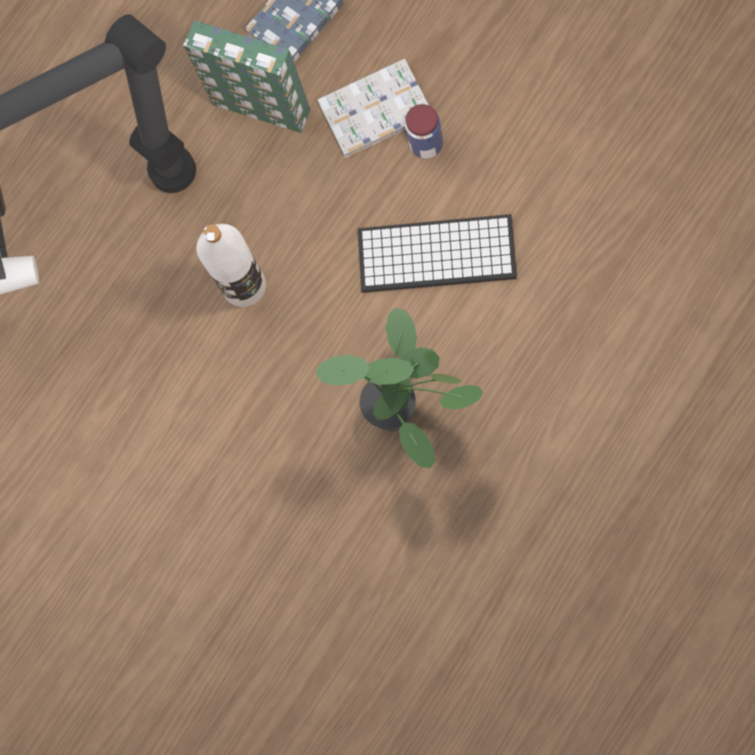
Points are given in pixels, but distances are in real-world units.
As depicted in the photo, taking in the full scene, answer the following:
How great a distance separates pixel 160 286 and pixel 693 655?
1.24m

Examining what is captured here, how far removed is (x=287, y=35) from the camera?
10.732ft

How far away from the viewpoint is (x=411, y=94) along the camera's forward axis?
322.2 cm

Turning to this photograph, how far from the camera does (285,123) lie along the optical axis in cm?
322.4

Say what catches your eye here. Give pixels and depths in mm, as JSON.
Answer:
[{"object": "book", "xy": [371, 107], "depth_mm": 3224}, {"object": "bottle", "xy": [231, 264], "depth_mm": 2940}]

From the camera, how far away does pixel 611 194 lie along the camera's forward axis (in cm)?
314.5

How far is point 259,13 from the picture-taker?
3290mm

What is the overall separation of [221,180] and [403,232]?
389mm

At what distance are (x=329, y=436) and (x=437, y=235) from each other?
1.453ft

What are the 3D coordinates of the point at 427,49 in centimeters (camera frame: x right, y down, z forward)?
(10.1, -66.1, 326.2)

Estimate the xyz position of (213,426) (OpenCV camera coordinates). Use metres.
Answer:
(-0.316, 0.094, 3.113)

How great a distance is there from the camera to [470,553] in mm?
3000

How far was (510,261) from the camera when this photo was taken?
3.12 m

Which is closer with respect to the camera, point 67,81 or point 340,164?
point 67,81

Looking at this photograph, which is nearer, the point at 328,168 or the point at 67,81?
the point at 67,81

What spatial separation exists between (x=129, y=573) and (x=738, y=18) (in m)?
1.61

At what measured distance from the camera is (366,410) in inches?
117.76

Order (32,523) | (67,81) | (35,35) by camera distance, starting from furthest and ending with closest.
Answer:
(35,35) → (32,523) → (67,81)
